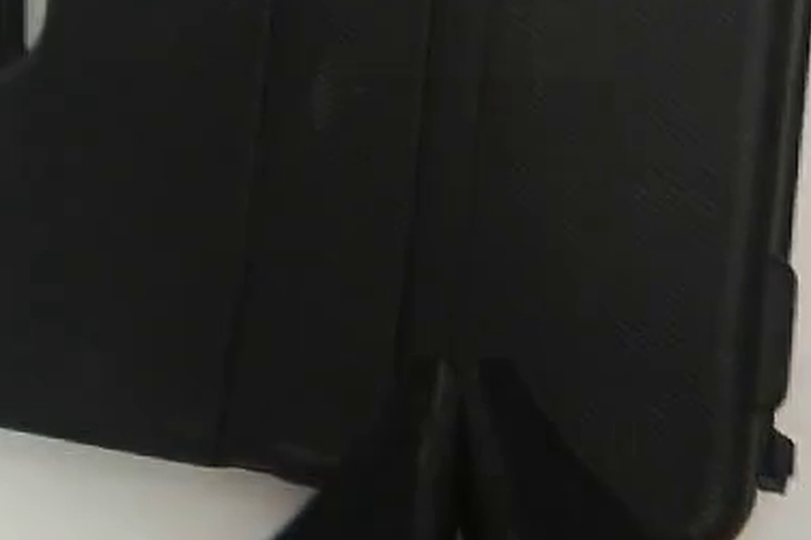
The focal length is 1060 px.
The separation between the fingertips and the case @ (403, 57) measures five inches.
